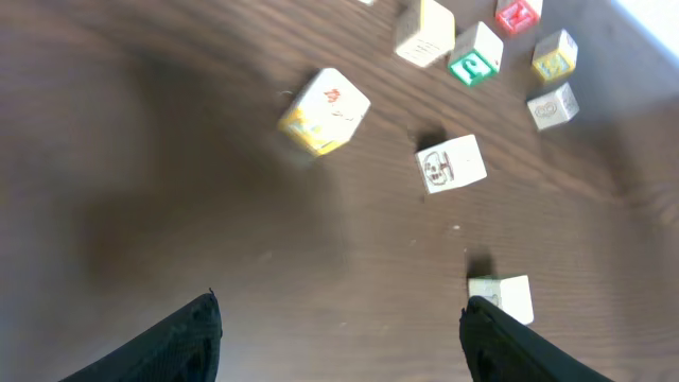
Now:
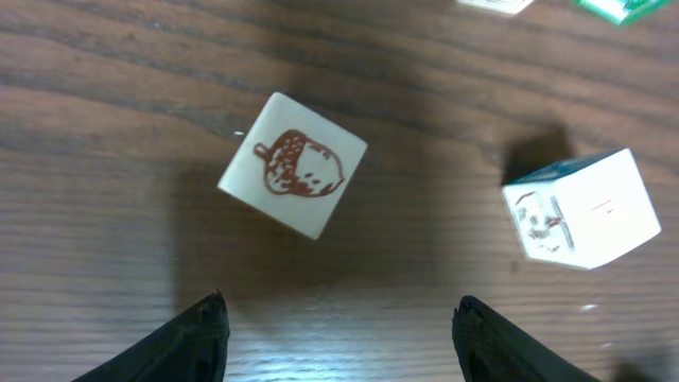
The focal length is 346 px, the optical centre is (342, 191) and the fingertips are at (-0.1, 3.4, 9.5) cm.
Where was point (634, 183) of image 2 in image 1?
[475, 149]
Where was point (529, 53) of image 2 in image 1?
[428, 88]
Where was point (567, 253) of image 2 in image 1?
[449, 183]
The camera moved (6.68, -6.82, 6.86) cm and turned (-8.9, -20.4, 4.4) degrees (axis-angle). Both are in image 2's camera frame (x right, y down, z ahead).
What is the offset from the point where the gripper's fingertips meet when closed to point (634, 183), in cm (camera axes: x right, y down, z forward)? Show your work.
Match in image 1: (475, 149)
Lens distortion: small
Corrected for the turn = (475, 149) rotated by (8.9, 20.4, -4.4) degrees = (650, 56)
Parallax in y = 56 − 183 = -127 px
Pixels from centre = 56 − 191 = -135 px
Depth = (focal length × move down − pixels from centre × move ahead) / parallax = (346 × (-6.82) − (-135) × 6.86) / (-127) = (-2359.72 − (-926.1)) / (-127) = -1433.62 / (-127) = 11.3 cm
Right of the camera ≈ 9.7 cm
Down from the camera ≈ -0.3 cm
From the fingertips = (right, down, depth) − fingertips = (9.7, -0.3, 11.3) − (-0.1, 3.4, 9.5) = (9.8, -3.7, 1.8) cm
Between the fingers? no
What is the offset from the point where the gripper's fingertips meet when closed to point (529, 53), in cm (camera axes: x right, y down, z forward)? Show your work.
Match in image 1: (428, 88)
Lens distortion: small
Corrected for the turn = (428, 88) rotated by (8.9, 20.4, -4.4) degrees = (578, -13)
Parallax in y = -13 − 53 = -66 px
Pixels from centre = -13 − 191 = -204 px
Depth = (focal length × move down − pixels from centre × move ahead) / parallax = (346 × (-6.82) − (-204) × 6.86) / (-66) = (-2359.72 − (-1399.44)) / (-66) = -960.28 / (-66) = 14.5 cm
Right of the camera ≈ 8.0 cm
Down from the camera ≈ -5.9 cm
From the fingertips = (right, down, depth) − fingertips = (8.0, -5.9, 14.5) − (-0.1, 3.4, 9.5) = (8.1, -9.3, 5.0) cm
Between the fingers? no
